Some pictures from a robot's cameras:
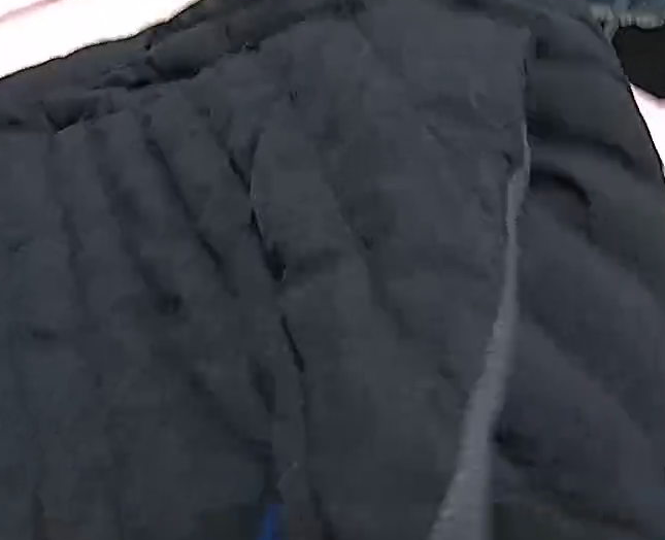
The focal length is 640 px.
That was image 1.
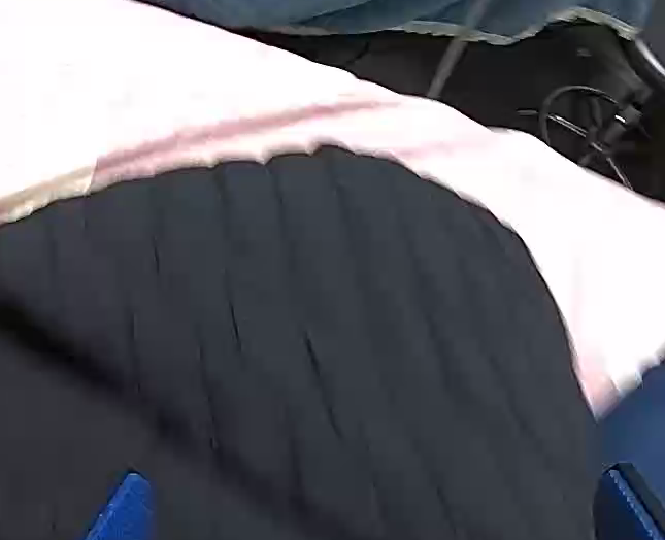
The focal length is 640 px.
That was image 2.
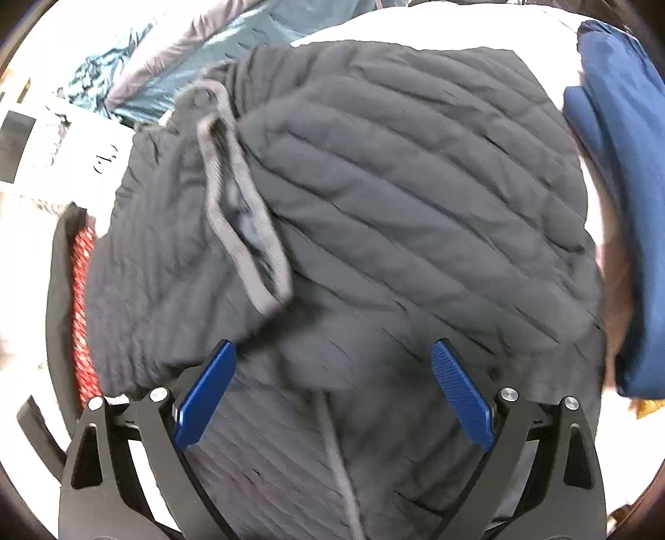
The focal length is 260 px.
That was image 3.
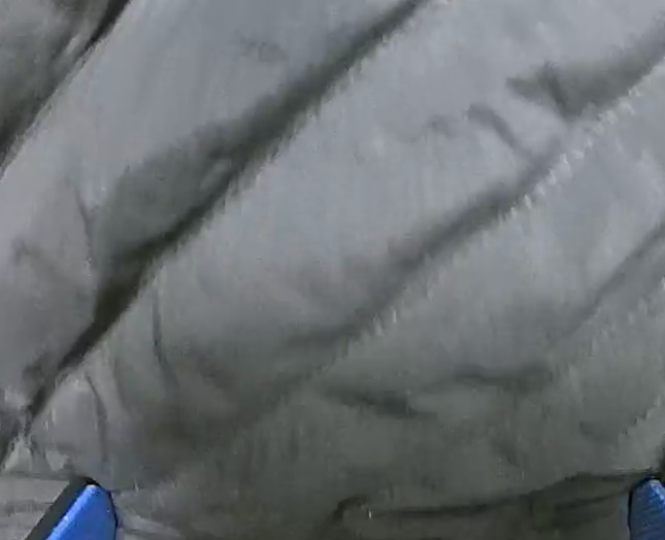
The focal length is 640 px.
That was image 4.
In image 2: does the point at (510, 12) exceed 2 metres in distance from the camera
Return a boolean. False
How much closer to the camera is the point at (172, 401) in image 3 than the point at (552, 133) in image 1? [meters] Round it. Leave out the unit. 0.09
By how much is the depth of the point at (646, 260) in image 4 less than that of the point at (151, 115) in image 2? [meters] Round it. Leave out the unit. 0.30
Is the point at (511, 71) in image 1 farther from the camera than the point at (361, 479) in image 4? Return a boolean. True
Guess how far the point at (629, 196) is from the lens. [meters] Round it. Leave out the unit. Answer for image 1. 0.15
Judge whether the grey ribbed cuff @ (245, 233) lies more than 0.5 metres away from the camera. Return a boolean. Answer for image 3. False
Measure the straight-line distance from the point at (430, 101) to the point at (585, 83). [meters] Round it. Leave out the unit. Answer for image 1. 0.05
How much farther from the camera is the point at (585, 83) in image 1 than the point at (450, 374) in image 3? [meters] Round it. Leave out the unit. 0.06
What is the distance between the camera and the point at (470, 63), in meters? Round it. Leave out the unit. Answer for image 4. 0.10
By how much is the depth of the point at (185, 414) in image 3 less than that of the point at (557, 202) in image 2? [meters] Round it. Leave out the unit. 0.36
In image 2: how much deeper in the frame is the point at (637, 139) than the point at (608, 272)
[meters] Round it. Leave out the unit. 0.82
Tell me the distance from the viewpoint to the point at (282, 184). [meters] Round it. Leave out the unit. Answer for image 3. 0.19
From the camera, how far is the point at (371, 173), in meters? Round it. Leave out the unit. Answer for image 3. 0.17
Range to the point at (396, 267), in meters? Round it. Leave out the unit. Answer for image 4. 0.10
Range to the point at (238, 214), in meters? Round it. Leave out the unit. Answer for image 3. 0.19
